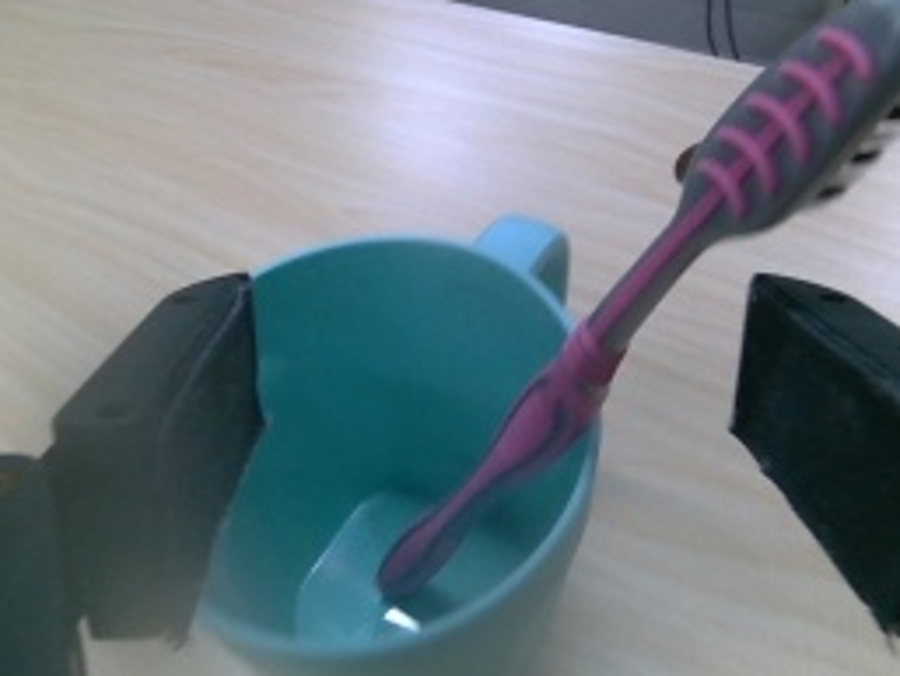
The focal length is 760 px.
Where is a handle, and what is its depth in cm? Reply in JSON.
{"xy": [520, 239], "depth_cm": 17.6}
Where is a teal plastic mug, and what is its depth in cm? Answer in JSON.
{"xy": [411, 327], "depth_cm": 18.2}
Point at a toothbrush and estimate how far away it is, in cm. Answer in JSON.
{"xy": [782, 152], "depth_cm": 11.1}
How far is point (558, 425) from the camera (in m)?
0.14
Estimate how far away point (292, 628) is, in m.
0.20
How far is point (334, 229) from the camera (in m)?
0.32
